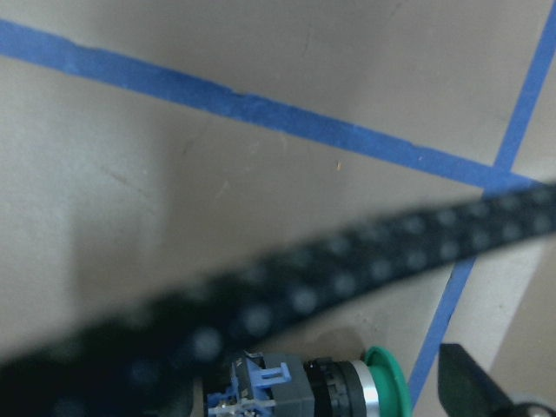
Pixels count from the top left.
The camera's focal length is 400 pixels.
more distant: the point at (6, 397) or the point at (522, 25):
the point at (522, 25)
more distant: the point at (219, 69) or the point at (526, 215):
the point at (526, 215)
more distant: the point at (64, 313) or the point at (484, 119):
the point at (484, 119)
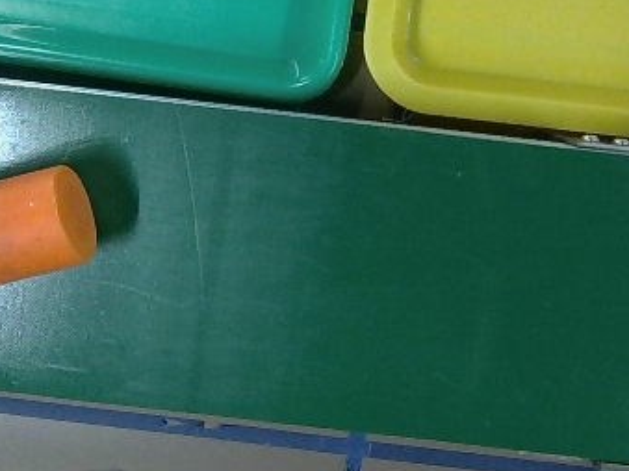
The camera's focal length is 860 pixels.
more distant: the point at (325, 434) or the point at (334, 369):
the point at (325, 434)
